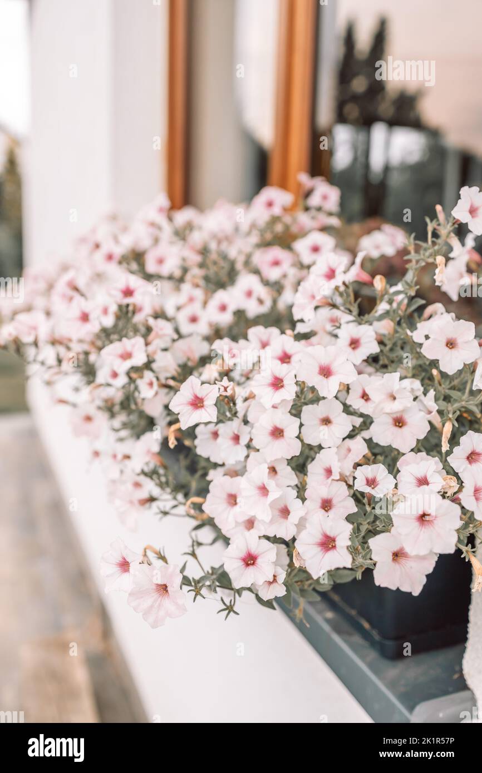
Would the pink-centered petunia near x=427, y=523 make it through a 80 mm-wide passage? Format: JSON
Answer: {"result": true}
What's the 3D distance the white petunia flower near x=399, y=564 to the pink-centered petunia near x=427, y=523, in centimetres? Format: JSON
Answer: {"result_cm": 5.3}
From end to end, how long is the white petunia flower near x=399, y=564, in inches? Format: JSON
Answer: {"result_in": 2.3}
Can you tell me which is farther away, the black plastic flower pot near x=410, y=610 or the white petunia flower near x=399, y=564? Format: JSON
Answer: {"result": "black plastic flower pot"}
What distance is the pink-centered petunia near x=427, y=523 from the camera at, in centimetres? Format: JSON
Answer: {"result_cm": 84.6}
